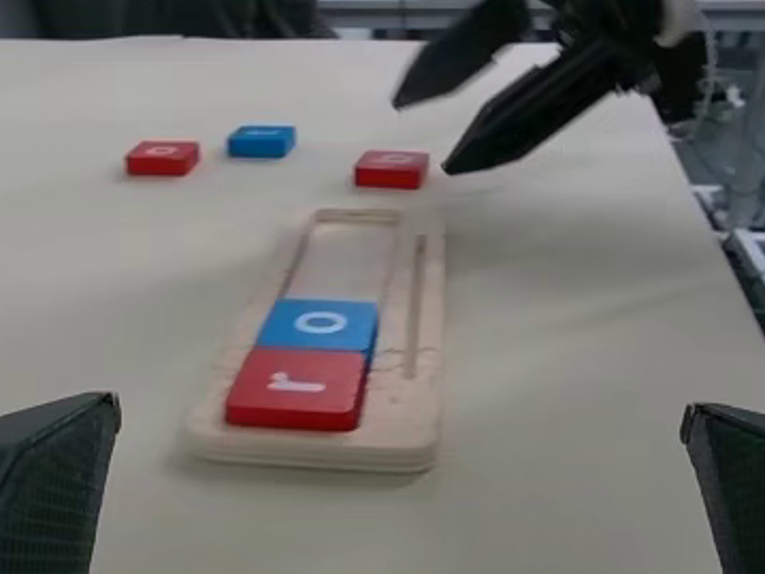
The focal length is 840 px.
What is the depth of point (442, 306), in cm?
27.4
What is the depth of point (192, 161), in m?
0.422
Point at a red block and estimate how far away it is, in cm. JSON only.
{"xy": [307, 391], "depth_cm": 21.9}
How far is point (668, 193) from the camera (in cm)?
37.2
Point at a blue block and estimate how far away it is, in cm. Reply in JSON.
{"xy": [297, 323], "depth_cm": 25.0}
